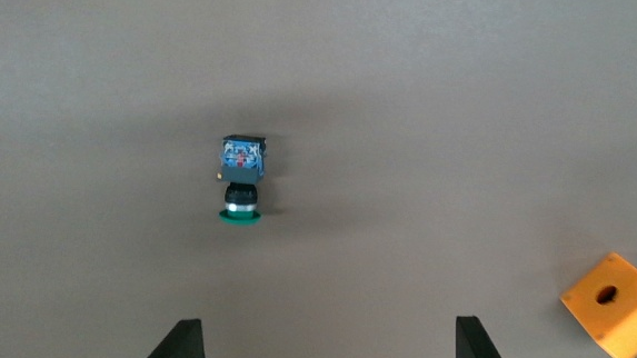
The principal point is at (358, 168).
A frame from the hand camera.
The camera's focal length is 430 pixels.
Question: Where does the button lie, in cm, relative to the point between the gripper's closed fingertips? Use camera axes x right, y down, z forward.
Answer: -9.2, -5.2, 21.7

